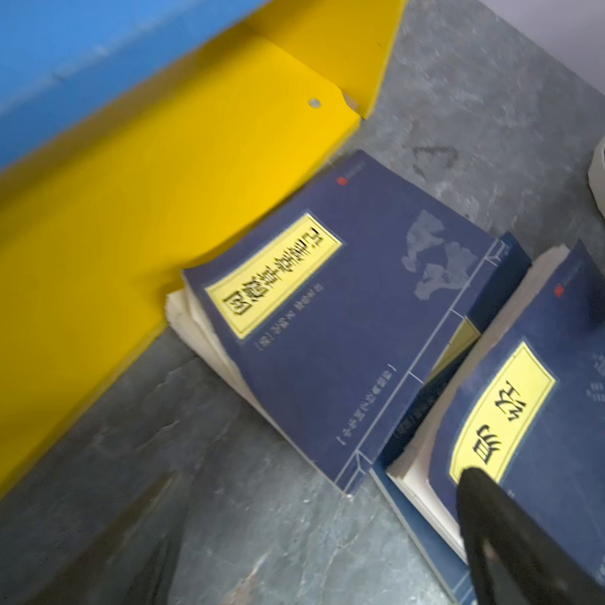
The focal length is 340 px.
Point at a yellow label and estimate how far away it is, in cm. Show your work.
Position in the image: (251, 293)
Endpoints: (222, 314), (331, 233)
Span in the image = sqrt((331 - 222)^2 + (314 - 233)^2) = 136 px
Physical span: about 8.5 cm
Distance from the camera = focal length * physical span / span in the image = 340 * 8.5 / 136 = 21.2 cm
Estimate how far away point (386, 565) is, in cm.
17.6
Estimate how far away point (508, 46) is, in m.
0.371
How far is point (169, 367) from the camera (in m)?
0.198
